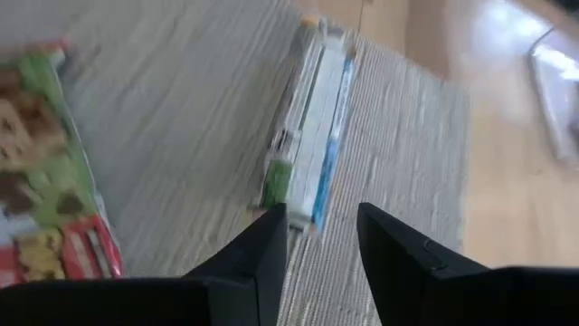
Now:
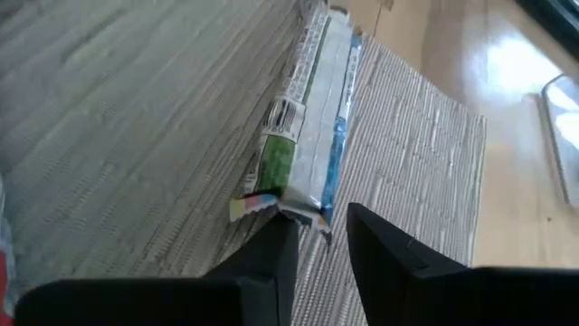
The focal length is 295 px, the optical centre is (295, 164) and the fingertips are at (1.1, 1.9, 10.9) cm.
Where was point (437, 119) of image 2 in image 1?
[424, 96]
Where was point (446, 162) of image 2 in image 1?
[435, 135]
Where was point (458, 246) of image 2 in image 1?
[450, 207]
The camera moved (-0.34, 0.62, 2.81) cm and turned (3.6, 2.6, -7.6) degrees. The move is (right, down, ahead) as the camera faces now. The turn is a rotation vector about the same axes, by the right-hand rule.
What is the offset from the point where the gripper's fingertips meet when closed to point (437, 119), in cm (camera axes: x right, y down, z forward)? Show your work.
In image 1: (424, 96)
Lens distortion: small
Corrected for the turn = (424, 96) rotated by (-3.6, -2.6, 7.6) degrees = (413, 132)
Shift in x = 413 - 437 = -24 px
Pixels from centre = 413 - 295 = 118 px
Depth = (focal length * move right - pixels from centre * move ahead) / shift = (295 * (-0.34) - 118 * 2.81) / (-24) = (-100.3 - 331.58) / (-24) = -431.88 / (-24) = 18.0 cm
Right of the camera = (x - centre x) * depth / focal length = (437 - 295) * 18.0 / 295 = 8.7 cm
Down from the camera = (y - centre y) * depth / focal length = (119 - 164) * 18.0 / 295 = -2.7 cm
From the fingertips = (right, down, depth) - fingertips = (8.7, -2.7, 18.0) - (1.1, 1.9, 10.9) = (7.6, -4.6, 7.1) cm
Between the fingers? no
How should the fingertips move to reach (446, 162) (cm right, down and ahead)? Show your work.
In image 1: (435, 135)
Lens distortion: small
Corrected for the turn = (435, 135) rotated by (-3.6, -2.6, 7.6) degrees = (420, 171)
Shift in x = 420 - 446 = -26 px
Pixels from centre = 420 - 295 = 125 px
Depth = (focal length * move right - pixels from centre * move ahead) / shift = (295 * (-0.34) - 125 * 2.81) / (-26) = (-100.3 - 351.25) / (-26) = -451.55 / (-26) = 17.4 cm
Right of the camera = (x - centre x) * depth / focal length = (446 - 295) * 17.4 / 295 = 8.9 cm
Down from the camera = (y - centre y) * depth / focal length = (162 - 164) * 17.4 / 295 = -0.1 cm
From the fingertips = (right, down, depth) - fingertips = (8.9, -0.1, 17.4) - (1.1, 1.9, 10.9) = (7.8, -2.0, 6.5) cm
Between the fingers? no
